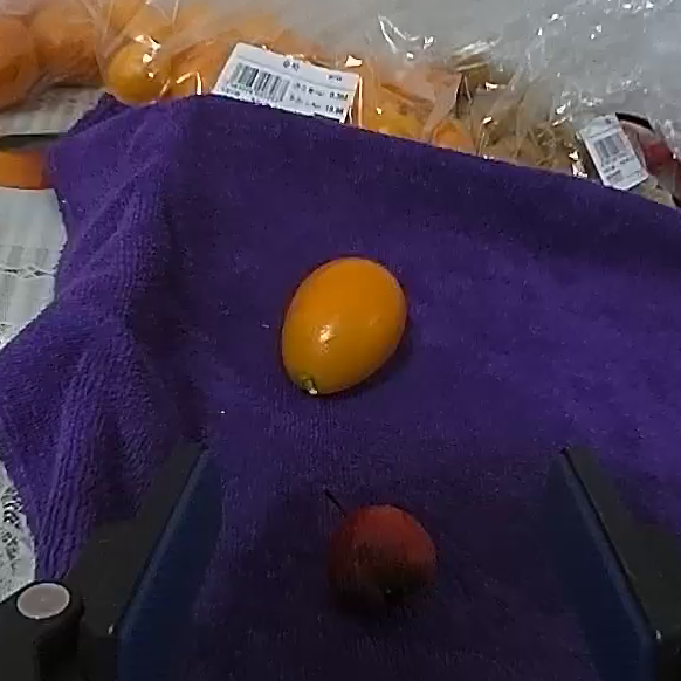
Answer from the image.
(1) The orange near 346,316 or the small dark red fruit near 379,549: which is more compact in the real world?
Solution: small dark red fruit
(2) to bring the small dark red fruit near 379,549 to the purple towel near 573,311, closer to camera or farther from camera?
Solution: farther
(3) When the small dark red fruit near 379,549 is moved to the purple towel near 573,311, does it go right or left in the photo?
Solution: right
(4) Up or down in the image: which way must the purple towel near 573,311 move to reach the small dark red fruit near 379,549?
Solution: down
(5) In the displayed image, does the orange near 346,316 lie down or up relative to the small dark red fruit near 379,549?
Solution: up
